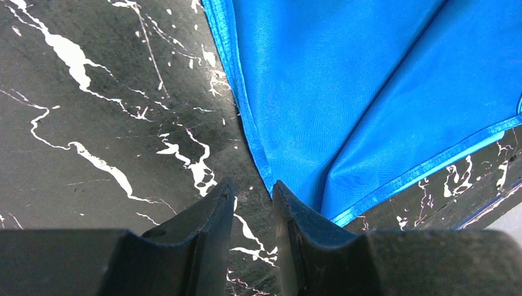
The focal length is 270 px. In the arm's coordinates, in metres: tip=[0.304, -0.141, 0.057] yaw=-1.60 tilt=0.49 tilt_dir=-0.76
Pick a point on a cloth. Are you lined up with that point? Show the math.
Cloth: pixel (375, 83)
Where the gripper would land: (231, 146)
Gap right in the picture ≈ 0.111 m
Gap up in the picture ≈ 0.035 m
Picture right, in the arm's axes = (cos(yaw), sin(yaw)) = (cos(-1.60), sin(-1.60)) = (-0.029, -1.000)
Picture up, in the arm's axes = (-sin(yaw), cos(yaw)) = (1.000, -0.029)
Move = gap right × picture right + gap up × picture up = 0.111 × (-0.029, -1.000) + 0.035 × (1.000, -0.029) = (0.032, -0.112) m
Goal = tip + move = (0.304, -0.141) + (0.032, -0.112) = (0.336, -0.253) m
Distance to move = √(0.032² + (-0.112)²) = 0.116 m
Lined up (within 0.02 m)? 0.116 ≥ 0.02, so no
